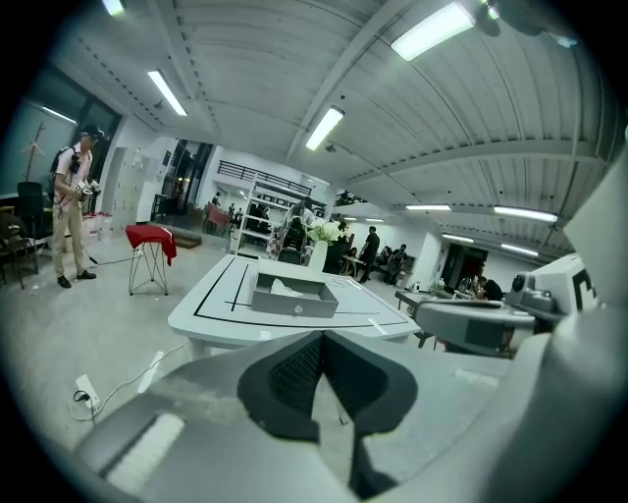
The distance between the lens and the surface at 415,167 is 2.02 metres.
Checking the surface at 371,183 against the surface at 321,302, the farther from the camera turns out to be the surface at 371,183.
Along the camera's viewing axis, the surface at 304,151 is 2.98 metres out.
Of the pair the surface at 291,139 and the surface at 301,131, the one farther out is the surface at 291,139.
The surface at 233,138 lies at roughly 2.78 metres from the camera.
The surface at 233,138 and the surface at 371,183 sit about 3.69 metres from each other.
